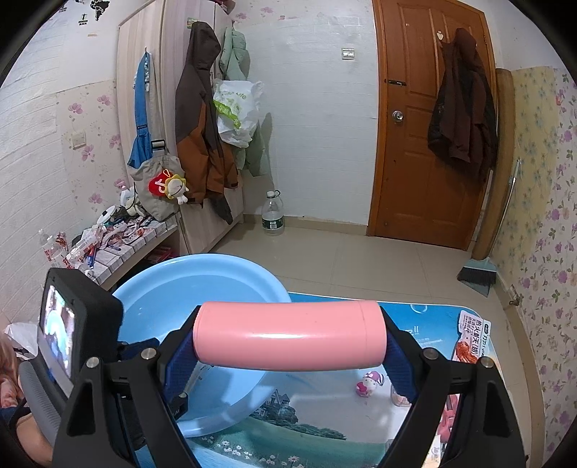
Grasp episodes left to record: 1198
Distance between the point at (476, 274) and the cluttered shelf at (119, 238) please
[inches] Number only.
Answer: 76.9
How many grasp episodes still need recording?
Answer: 1198 episodes
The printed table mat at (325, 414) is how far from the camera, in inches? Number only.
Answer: 7.6
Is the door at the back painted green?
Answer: No, it's brown.
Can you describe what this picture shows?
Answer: A gripper holds a pink cylindrical object over a table with a printed cover and a blue round basin, in a room with hanging coats and a closed door.
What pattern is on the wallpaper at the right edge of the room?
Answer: It has a floral pattern in pinkish-purple tones.
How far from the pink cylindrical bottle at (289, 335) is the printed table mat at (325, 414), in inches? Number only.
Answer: 7.4
